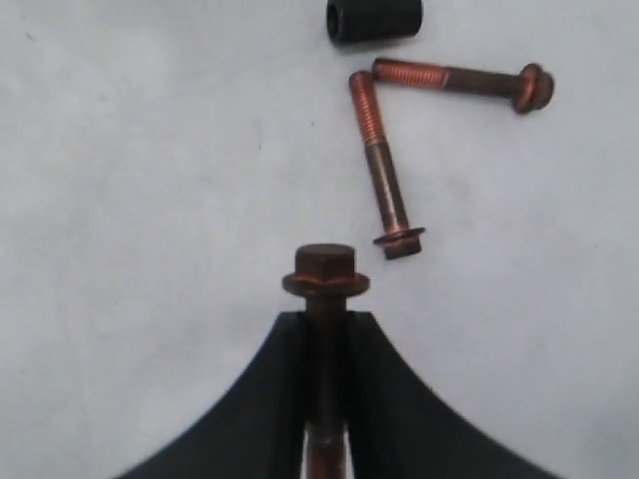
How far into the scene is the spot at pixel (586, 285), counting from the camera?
Approximately 22.6 centimeters.

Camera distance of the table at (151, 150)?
Maybe 19.1 centimeters.

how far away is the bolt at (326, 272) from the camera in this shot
Roughly 10.4 centimeters.

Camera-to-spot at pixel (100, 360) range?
Close to 18.2 centimeters.

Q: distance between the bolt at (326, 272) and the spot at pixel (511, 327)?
Roughly 14.5 centimeters.

